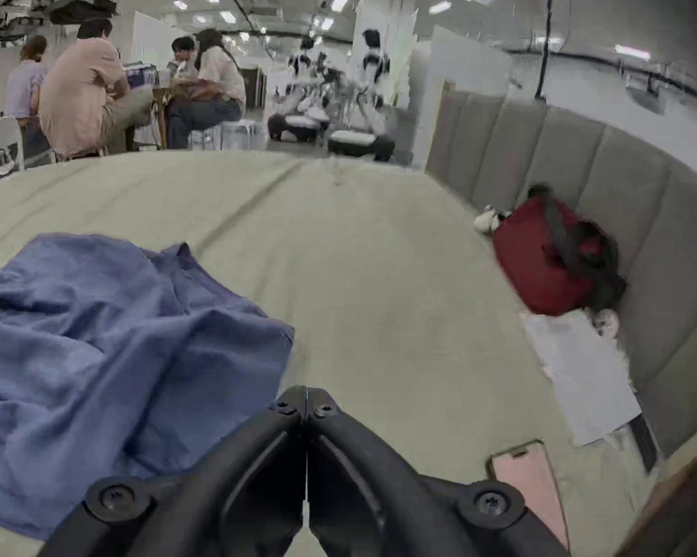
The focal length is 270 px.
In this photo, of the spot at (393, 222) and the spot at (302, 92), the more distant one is the spot at (302, 92).
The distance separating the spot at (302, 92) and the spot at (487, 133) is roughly 322.3 cm.
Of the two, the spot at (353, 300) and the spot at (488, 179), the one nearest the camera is the spot at (353, 300).
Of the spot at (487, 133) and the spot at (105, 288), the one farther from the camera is the spot at (487, 133).
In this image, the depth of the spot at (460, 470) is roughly 17.6 cm.
